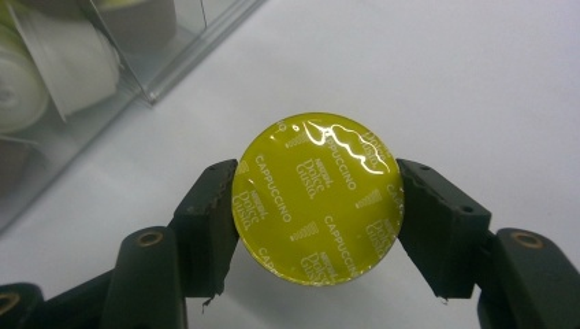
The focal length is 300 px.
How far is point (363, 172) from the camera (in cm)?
8.8
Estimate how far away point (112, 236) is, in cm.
14.6
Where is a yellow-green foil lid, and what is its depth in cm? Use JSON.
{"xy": [316, 192], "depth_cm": 8.7}
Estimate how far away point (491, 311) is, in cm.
6.4
